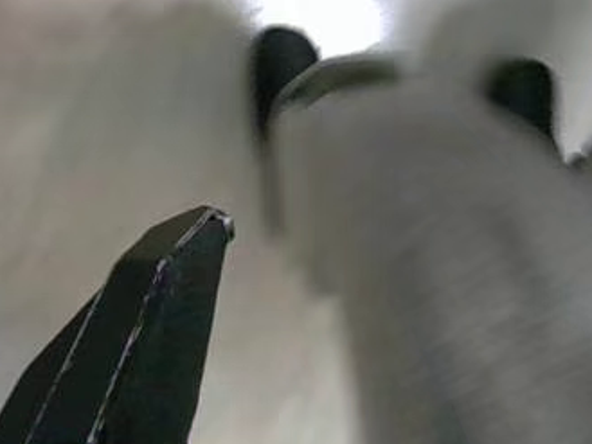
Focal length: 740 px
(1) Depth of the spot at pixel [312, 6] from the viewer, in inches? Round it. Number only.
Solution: 24
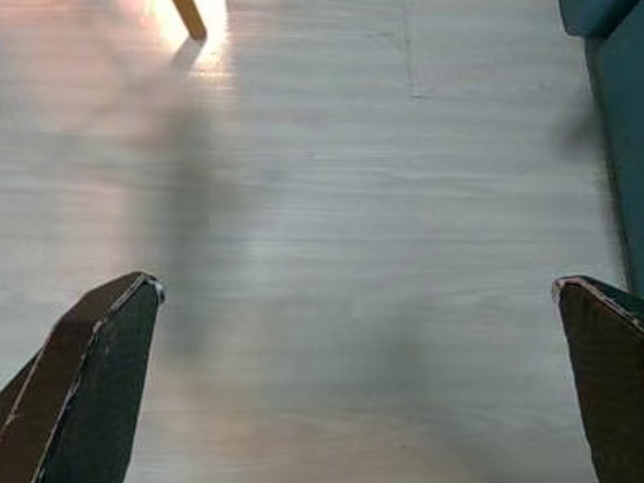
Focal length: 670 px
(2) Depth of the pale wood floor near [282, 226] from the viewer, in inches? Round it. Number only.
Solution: 32
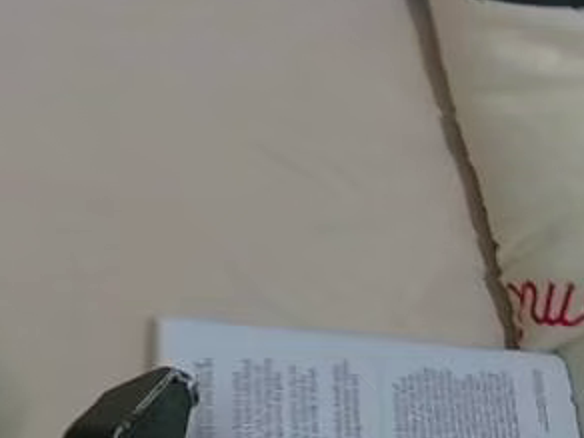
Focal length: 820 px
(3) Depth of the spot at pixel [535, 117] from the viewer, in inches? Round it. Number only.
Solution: 16
